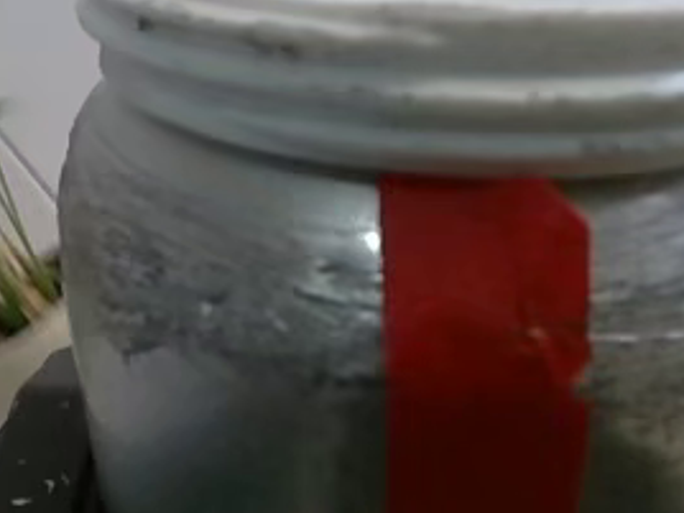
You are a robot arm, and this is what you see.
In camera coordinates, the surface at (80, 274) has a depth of 0.061 metres.
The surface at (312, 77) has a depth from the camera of 0.053 metres.
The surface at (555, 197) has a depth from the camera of 0.055 metres.
